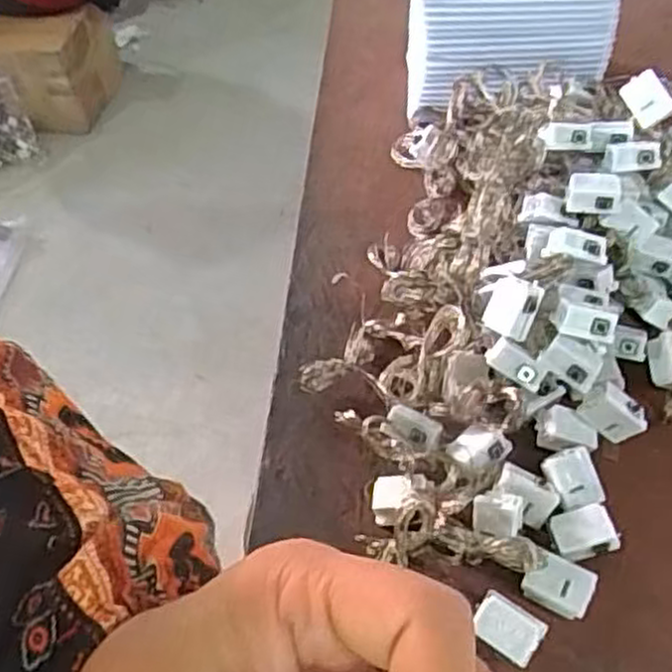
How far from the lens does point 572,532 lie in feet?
1.071

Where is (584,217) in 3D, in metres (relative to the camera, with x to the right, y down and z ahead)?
(0.128, -0.061, 0.394)

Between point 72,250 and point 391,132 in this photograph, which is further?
point 72,250

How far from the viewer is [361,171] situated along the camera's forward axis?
522mm

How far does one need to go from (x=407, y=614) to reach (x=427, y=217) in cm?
34.5

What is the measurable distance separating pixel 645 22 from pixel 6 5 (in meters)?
1.473

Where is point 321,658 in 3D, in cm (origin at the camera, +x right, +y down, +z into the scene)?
(-0.4, 7.6, 17.8)

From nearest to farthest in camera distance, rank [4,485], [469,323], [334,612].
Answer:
[334,612]
[4,485]
[469,323]

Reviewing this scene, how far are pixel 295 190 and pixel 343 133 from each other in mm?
1099

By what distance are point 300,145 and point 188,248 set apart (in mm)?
373

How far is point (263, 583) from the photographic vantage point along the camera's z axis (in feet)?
0.599

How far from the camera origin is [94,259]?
1.543 m

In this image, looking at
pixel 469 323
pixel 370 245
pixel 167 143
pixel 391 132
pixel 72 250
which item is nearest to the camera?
pixel 469 323

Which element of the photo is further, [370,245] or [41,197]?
[41,197]

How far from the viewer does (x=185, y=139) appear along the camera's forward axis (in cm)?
183.7

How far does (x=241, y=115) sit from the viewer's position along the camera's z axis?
1.866 meters

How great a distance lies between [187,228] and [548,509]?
4.608 ft

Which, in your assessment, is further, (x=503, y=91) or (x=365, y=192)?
(x=365, y=192)

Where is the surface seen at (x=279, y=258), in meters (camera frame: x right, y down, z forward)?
(-0.115, -0.156, 1.533)

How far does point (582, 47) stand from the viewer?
0.500 metres

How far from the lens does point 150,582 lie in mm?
220

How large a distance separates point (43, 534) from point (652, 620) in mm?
244

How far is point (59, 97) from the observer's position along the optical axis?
1.765 metres
